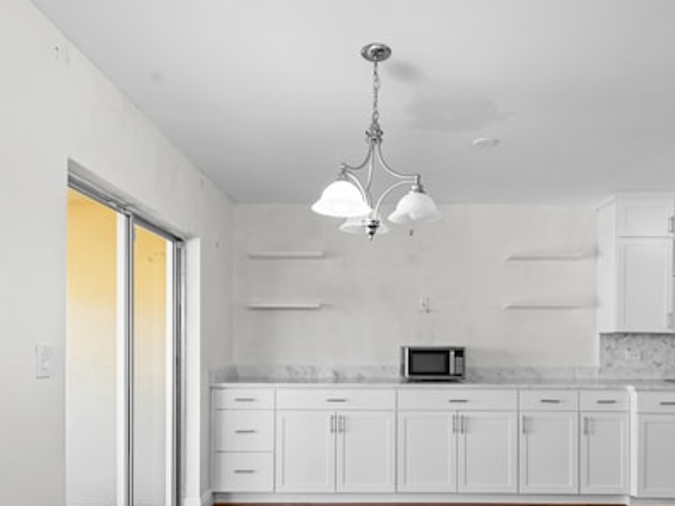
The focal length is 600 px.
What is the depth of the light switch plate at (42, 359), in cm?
214.3
